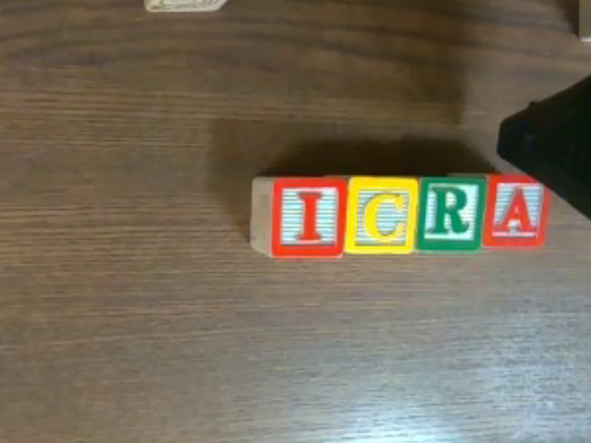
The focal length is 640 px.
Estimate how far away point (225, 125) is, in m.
0.262
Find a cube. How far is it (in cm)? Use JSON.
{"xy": [296, 203], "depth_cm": 24.4}
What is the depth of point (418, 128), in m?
0.281
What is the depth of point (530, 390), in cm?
32.1
